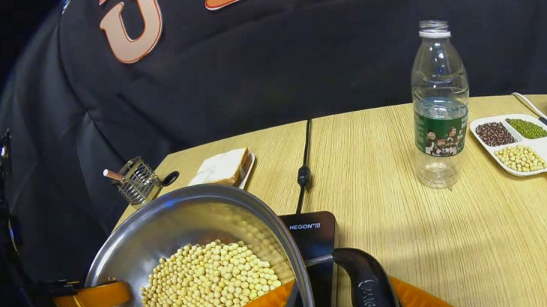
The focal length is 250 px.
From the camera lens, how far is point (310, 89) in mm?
523

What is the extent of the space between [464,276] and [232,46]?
60.4 cm

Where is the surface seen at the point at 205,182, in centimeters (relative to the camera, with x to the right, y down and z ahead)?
(-11.5, 5.1, 38.6)

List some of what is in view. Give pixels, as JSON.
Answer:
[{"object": "clear bottle", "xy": [440, 104]}]

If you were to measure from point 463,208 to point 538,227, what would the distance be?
0.099 metres

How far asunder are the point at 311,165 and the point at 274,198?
84mm

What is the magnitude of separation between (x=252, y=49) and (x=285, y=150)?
0.274m

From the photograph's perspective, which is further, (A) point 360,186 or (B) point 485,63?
(B) point 485,63

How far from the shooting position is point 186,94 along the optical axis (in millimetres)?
605

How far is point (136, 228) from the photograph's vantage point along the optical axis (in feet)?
0.682

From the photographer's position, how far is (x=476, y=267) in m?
0.132

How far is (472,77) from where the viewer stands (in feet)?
1.256

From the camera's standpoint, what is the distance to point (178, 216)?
21.4 centimetres

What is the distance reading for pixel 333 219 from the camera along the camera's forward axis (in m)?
0.211

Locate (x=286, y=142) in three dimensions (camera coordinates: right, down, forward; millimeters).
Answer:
(25, -24, 471)

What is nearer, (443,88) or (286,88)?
(443,88)

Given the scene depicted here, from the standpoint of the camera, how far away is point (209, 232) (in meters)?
0.216

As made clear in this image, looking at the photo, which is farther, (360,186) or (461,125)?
(360,186)
